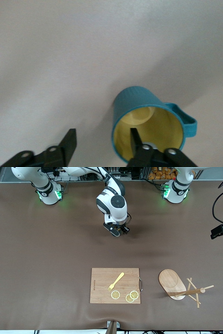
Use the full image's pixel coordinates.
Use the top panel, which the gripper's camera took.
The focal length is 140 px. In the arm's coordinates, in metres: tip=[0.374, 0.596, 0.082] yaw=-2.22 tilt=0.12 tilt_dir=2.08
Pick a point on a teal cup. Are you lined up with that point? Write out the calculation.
Teal cup: at (137, 99)
Going straight down, the gripper lands at: (107, 108)
Error right in the image ≈ 0.042 m
Error up in the image ≈ 0.039 m
Image right, in the arm's axes = (cos(yaw), sin(yaw)) = (cos(-2.22), sin(-2.22)) = (-0.605, -0.797)
Image up, in the arm's axes = (-sin(yaw), cos(yaw)) = (0.797, -0.605)
Move = error right · image right + error up · image up = 0.042 · (-0.605, -0.797) + 0.039 · (0.797, -0.605) = (0.006, -0.057) m
Goal = tip + move = (0.374, 0.596) + (0.006, -0.057) = (0.380, 0.539) m
Length of the move = √(0.006² + (-0.057)²) = 0.057 m
Lined up (within 0.02 m)? 0.057 ≥ 0.02, so no
